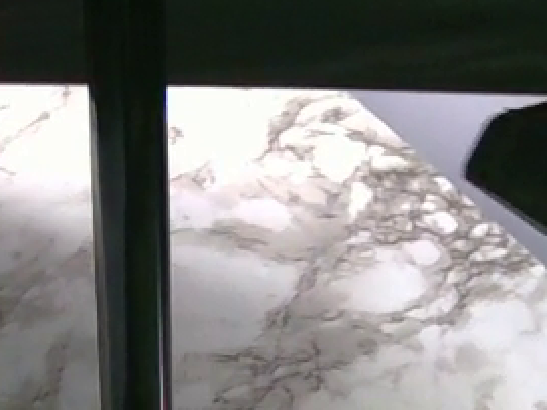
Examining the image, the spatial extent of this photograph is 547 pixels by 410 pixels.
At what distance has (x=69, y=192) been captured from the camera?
581mm

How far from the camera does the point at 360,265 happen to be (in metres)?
0.64

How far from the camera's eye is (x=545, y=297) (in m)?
0.69

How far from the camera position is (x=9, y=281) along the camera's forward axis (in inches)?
20.33

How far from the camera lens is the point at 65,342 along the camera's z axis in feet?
1.65

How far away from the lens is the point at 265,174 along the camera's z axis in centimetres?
66.4

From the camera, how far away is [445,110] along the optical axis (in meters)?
0.74

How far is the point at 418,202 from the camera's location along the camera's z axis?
2.318ft

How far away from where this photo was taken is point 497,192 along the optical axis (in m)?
0.16

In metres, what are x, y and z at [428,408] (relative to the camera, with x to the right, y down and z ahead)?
(0.101, 0.134, 0.570)

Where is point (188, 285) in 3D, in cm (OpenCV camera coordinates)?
(-5.6, 5.3, 56.6)
